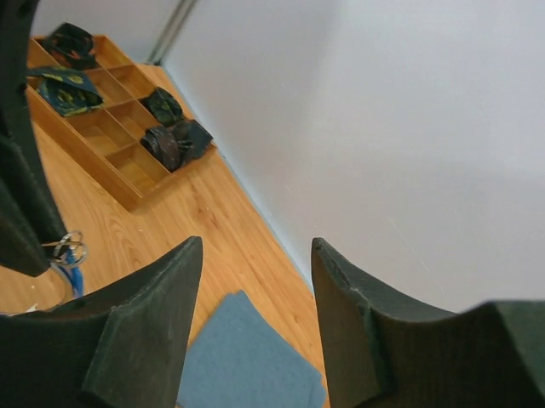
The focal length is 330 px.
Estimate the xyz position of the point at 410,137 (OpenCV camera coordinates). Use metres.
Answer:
(0.257, -0.118, 0.604)

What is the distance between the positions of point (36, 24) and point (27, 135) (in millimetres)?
721

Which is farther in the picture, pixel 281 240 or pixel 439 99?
pixel 281 240

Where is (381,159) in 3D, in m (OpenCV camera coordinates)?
(0.215, -0.082, 0.639)

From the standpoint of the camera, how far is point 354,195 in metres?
0.681

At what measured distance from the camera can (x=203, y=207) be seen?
2.217ft

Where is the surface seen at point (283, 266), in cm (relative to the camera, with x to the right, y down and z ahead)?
(3.1, 14.3, 73.5)

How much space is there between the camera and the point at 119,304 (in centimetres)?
7.5

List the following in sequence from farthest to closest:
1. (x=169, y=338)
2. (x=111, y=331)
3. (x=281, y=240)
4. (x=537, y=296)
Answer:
(x=281, y=240)
(x=537, y=296)
(x=169, y=338)
(x=111, y=331)

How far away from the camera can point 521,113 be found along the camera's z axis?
511 mm

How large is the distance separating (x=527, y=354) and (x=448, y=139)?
0.623 m

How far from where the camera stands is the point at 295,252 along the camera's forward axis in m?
0.777

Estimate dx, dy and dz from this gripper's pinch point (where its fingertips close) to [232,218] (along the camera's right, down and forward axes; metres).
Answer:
(-0.074, 0.016, 0.567)

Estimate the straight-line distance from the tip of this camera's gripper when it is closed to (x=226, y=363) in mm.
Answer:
419

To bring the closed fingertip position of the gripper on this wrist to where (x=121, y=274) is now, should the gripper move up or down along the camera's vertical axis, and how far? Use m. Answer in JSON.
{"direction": "down", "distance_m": 0.088}

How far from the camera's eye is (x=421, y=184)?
1.995 feet

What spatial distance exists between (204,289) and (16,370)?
0.543 m

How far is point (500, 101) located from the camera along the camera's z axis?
52.3cm

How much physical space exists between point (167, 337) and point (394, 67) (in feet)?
2.057

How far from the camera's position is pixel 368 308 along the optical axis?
72 mm

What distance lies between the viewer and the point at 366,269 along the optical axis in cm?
69.6

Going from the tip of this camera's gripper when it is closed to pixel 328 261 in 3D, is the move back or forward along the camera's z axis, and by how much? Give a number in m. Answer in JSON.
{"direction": "back", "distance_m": 0.037}

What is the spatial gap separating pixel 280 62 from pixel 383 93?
23.5 centimetres

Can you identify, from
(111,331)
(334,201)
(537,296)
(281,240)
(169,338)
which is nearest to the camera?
(111,331)

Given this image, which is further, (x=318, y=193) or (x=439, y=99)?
(x=318, y=193)

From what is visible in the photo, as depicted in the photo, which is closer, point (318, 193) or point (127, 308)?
point (127, 308)

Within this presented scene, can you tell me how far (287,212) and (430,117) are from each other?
1.167 ft
